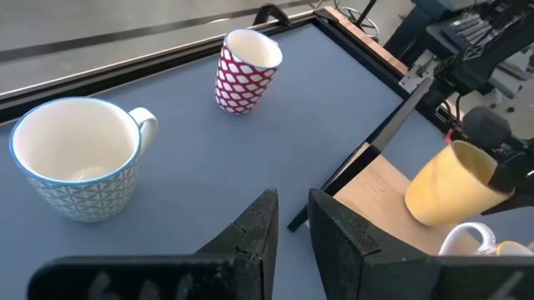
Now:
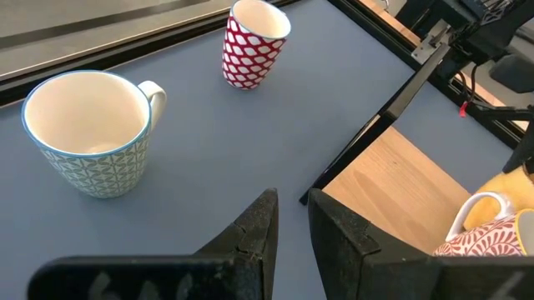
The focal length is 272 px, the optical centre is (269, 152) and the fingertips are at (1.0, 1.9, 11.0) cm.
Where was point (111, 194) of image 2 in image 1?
[96, 219]
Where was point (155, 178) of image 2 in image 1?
[143, 202]
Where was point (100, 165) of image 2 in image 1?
[86, 192]
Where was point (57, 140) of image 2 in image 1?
[44, 167]
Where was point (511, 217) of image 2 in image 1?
[493, 249]
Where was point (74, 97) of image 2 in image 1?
[65, 123]
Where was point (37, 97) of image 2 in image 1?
[26, 125]
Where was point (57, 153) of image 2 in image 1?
[43, 180]
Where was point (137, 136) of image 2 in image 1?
[125, 163]
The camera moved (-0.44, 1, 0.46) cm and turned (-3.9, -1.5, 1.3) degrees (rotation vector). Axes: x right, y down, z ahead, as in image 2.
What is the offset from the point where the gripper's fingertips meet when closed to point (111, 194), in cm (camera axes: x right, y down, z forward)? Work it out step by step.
Match in image 1: (96, 219)
Lens distortion: small
With the camera's turn undone = (96, 219) rotated by (3.9, 1.5, -1.3) degrees = (110, 202)
Shift in y = 202 − 194 = 8 px, too small to triangulate
Depth ≈ 26.7 cm
Right of the camera ≈ -15.7 cm
Down from the camera ≈ 4.2 cm
Offset = (right, down, depth) − fingertips = (-15.7, 4.2, 26.7) − (1.0, 1.9, 11.0) = (-16.7, 2.3, 15.7) cm
Is that point where the fingertips would close? no
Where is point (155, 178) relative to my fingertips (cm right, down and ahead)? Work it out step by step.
Match in image 1: (143, 202)
Lens distortion: small
With the camera's turn undone = (143, 202) rotated by (3.9, 1.5, -1.3) degrees = (154, 185)
Shift in y = 185 − 178 = 7 px, too small to triangulate
Depth ≈ 30.6 cm
Right of the camera = (x − centre x) × depth / focal length = (155 − 269) × 30.6 / 272 = -12.8 cm
Down from the camera = (y − centre y) × depth / focal length = (178 − 152) × 30.6 / 272 = 2.9 cm
Offset = (right, down, depth) − fingertips = (-12.8, 2.9, 30.6) − (1.0, 1.9, 11.0) = (-13.8, 1.0, 19.6) cm
Is that point where the fingertips would close? no
